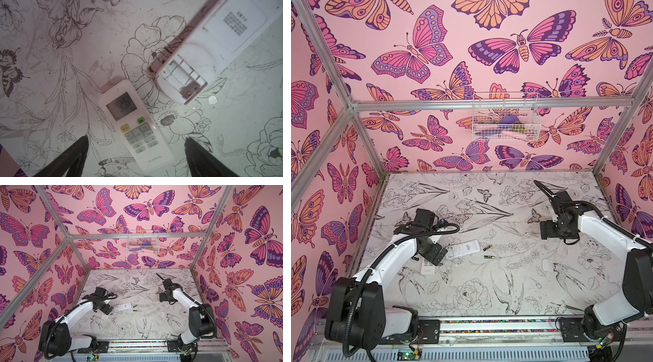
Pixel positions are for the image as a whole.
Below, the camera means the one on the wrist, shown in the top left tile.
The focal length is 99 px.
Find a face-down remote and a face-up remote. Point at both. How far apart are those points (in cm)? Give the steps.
Face-down remote: pixel (206, 50), depth ~ 11.0 cm
Face-up remote: pixel (134, 130), depth ~ 14.5 cm
Gap across the image ~ 12.6 cm
Depth gap = 14.5 - 11.0 = 3.5 cm
Straight-line distance = sqrt(gap across the image**2 + depth gap**2) = sqrt(12.6**2 + 3.5**2) = 13.1 cm
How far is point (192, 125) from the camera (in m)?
0.148
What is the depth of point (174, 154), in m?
0.163
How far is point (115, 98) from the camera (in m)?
0.139
